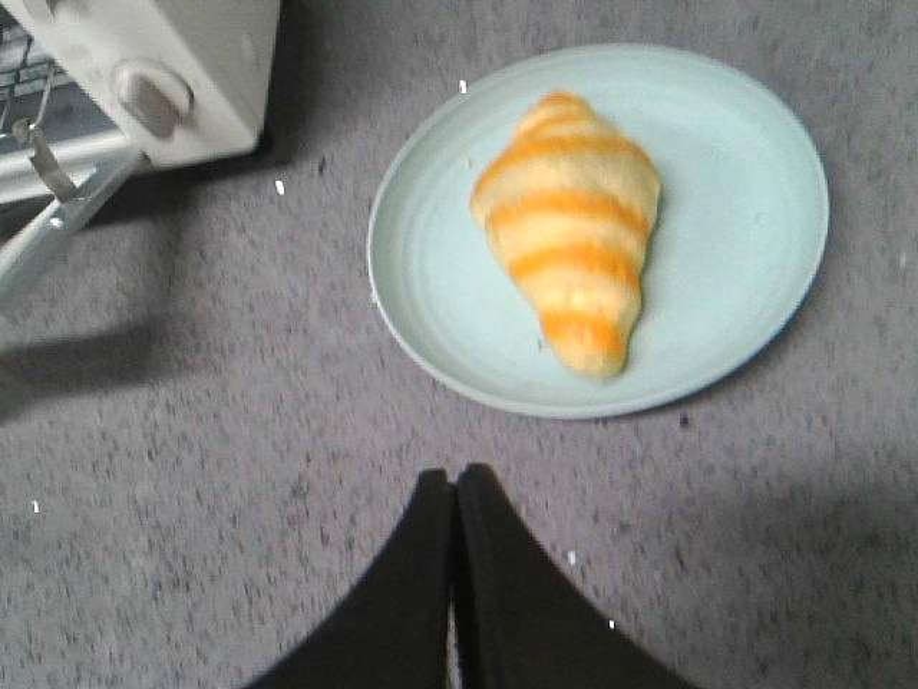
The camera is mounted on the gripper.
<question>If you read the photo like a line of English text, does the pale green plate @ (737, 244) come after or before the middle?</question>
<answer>after</answer>
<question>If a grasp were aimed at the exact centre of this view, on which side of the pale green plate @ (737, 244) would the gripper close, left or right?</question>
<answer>left</answer>
